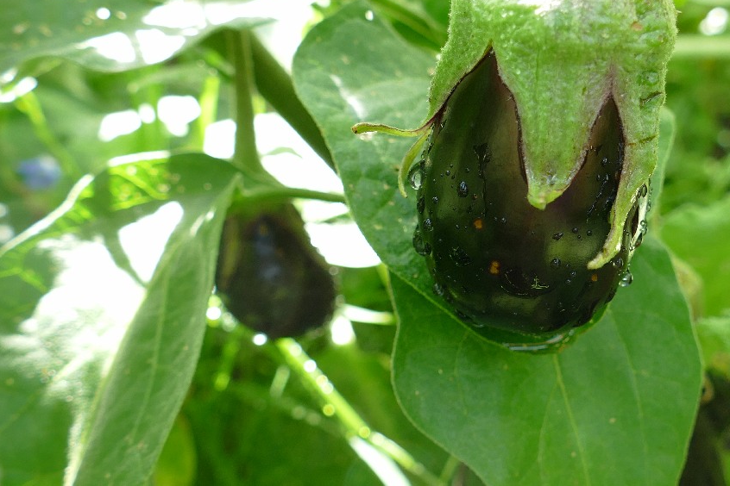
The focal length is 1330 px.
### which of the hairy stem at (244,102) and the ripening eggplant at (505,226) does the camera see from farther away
The hairy stem.

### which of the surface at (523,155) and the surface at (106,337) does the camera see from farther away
The surface at (106,337).

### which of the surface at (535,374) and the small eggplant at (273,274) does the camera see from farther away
The small eggplant at (273,274).

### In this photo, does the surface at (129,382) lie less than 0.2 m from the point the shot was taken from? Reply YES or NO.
NO

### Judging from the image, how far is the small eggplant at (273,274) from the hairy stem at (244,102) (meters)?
0.055 m

